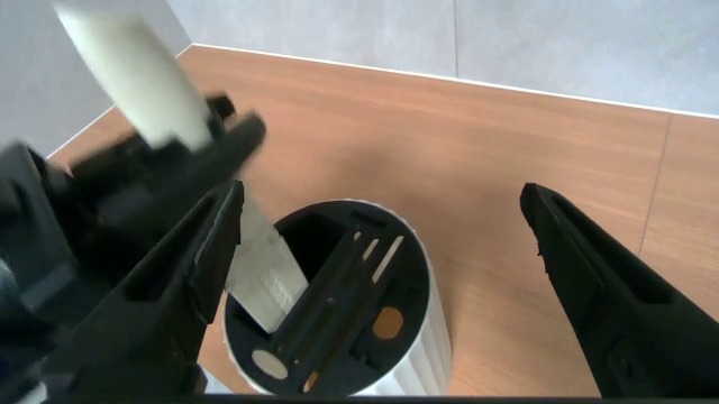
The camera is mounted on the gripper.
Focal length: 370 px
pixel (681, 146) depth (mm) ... 497
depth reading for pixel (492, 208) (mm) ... 506
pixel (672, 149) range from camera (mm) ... 496
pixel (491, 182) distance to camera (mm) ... 535
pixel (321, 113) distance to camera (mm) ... 750
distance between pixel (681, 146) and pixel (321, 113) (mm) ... 584
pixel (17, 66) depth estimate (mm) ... 771
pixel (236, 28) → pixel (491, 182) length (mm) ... 751
